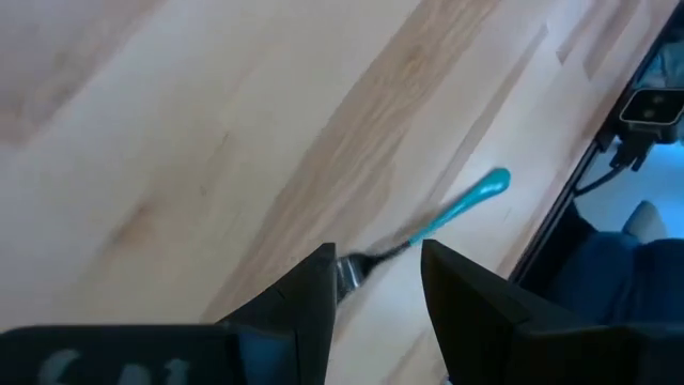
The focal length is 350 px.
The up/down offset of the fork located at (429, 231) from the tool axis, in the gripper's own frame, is 5.6 cm down.
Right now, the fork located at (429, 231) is 15.4 cm from the gripper tips.
